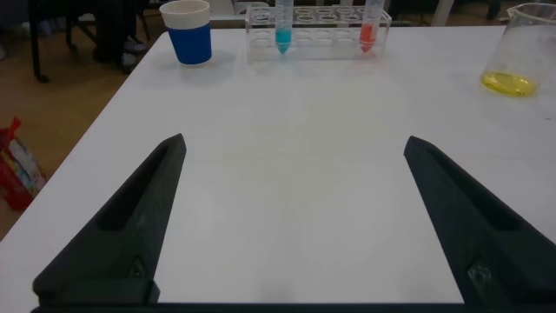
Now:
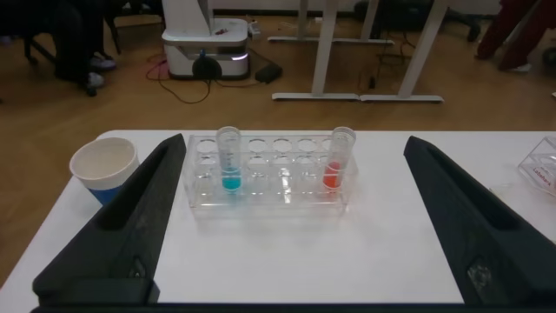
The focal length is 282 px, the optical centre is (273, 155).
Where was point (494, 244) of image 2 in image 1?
on the gripper
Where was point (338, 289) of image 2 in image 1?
[378, 97]
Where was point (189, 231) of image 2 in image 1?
[250, 72]
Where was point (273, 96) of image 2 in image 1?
hidden
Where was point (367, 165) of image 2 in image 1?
[395, 41]
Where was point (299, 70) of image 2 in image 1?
hidden
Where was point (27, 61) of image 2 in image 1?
[68, 48]
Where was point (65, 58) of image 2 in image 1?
[104, 37]
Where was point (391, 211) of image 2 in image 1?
[419, 62]
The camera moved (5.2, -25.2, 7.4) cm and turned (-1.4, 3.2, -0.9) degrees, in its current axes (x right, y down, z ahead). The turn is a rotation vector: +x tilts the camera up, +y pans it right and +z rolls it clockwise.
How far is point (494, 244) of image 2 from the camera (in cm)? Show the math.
Same point in image 1: it moves with the camera, so can't triangulate
Estimated depth ≈ 7.7 cm
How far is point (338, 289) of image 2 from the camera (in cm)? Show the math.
Same point in image 1: (378, 97)
Lens distortion: small
Corrected for the turn = (378, 97) rotated by (1.4, -3.2, 0.9) degrees = (362, 92)
Parallax in y = 92 - 289 = -197 px
Pixels from centre = 92 - 155 = -63 px
Depth = (focal length * move down - pixels from centre * move ahead) / parallax = (282 * (-25.2) - (-63) * 7.4) / (-197) = (-7106.4 - (-466.2)) / (-197) = -6640.2 / (-197) = 33.7 cm
